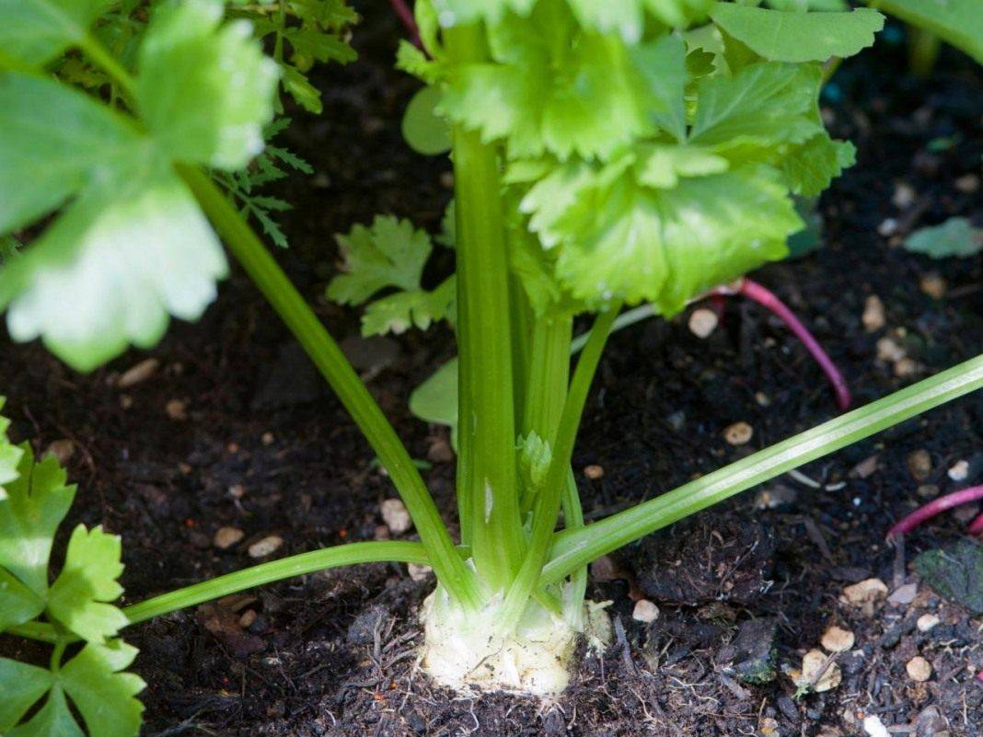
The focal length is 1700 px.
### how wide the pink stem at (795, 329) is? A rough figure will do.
4 millimetres

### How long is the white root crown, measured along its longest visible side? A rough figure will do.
51 millimetres

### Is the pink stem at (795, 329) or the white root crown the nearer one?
the white root crown

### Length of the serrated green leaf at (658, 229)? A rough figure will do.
64 millimetres

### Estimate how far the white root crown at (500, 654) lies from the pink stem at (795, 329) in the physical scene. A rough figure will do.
165 millimetres

